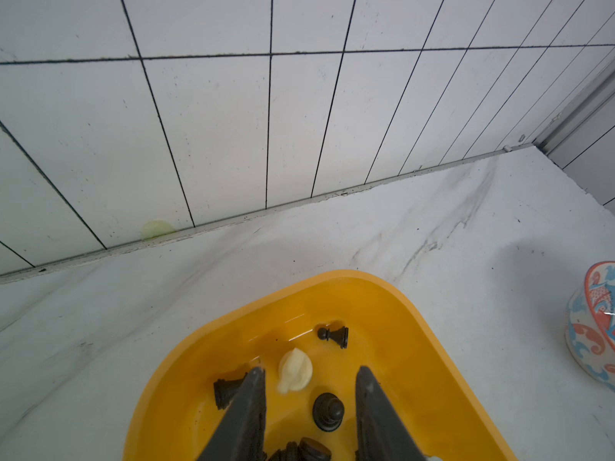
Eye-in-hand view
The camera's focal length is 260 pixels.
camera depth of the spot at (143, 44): 141 millimeters
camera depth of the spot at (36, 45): 124 millimeters
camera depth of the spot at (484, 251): 282 millimeters
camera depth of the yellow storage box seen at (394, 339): 182 millimeters
